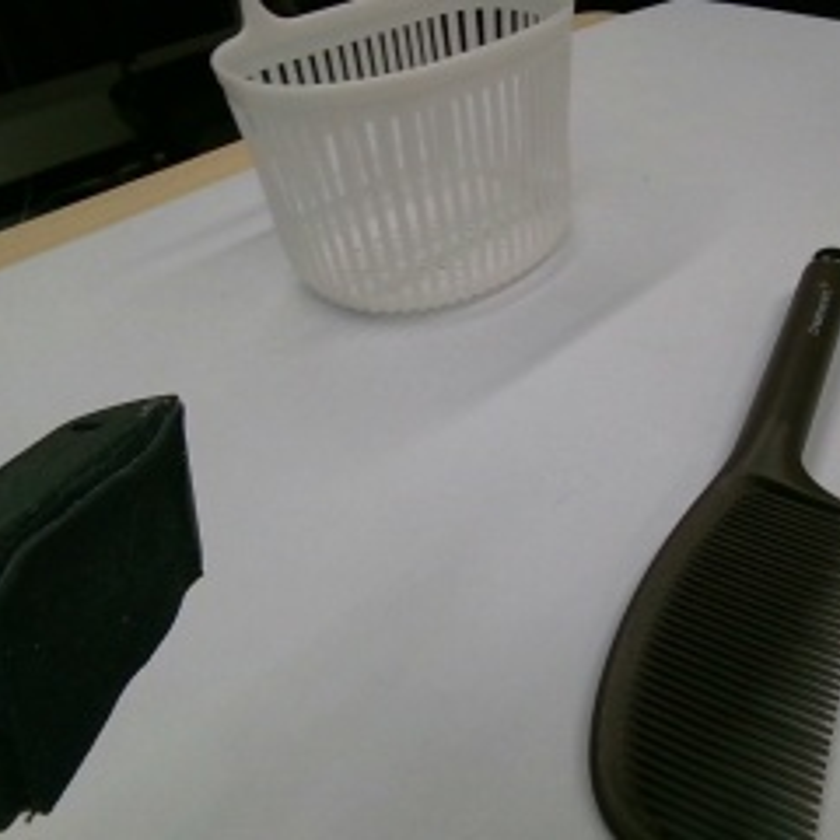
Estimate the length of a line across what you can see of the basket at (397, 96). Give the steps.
True size: about 12.1 cm
Edge pixels: (253, 155), (568, 155)
Apparent size = 568 - 253 = 315 px
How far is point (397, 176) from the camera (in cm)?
25.9
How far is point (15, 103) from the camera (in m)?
1.378
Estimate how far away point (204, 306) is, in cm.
32.0
